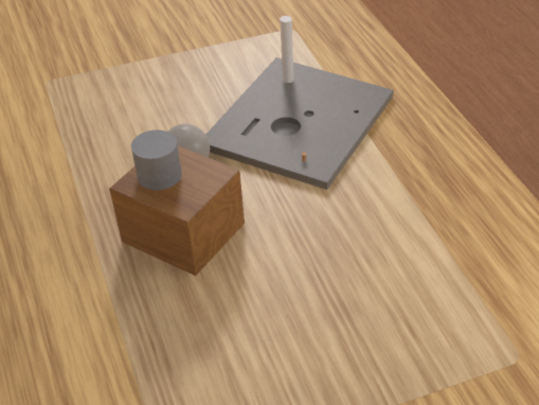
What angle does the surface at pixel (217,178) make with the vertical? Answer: 90 deg
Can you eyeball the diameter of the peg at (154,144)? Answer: 0.033 m
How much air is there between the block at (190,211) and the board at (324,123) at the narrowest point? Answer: 0.058 m
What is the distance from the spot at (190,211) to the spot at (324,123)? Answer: 0.195 m
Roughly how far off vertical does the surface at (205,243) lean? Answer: 0 deg
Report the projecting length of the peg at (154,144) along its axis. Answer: 0.030 m
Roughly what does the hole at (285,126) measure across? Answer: 0.027 m
